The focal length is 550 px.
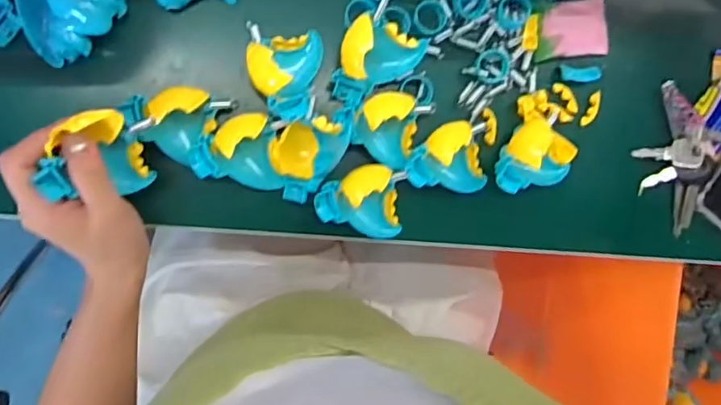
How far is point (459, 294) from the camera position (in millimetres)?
629

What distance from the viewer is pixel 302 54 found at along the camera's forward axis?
0.420m

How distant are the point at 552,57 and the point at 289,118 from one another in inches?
8.81

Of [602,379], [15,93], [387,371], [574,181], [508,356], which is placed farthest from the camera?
[508,356]

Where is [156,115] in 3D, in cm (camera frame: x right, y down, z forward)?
(-13.9, -5.9, 37.3)

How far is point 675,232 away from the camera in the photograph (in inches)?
18.87

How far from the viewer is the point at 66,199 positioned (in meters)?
0.344

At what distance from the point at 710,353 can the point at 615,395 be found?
82.7cm

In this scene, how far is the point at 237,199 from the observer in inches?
18.10

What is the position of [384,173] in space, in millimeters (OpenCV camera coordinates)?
(18, -21, 410)

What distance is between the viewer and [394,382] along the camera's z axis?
280 mm

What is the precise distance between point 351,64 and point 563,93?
18.4 centimetres

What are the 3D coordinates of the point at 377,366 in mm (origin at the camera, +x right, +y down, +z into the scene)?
(9, 86, 288)

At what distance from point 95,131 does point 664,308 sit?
521 mm

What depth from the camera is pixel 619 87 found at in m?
0.470

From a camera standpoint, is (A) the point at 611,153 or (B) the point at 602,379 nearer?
(A) the point at 611,153

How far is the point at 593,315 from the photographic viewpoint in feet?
2.026

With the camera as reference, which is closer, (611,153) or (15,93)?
(611,153)

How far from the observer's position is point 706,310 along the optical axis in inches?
47.93

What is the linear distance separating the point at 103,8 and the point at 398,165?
24.2 cm

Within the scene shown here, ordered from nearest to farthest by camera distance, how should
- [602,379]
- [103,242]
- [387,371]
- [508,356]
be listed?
[387,371], [103,242], [602,379], [508,356]

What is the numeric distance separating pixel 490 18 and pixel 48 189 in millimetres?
346
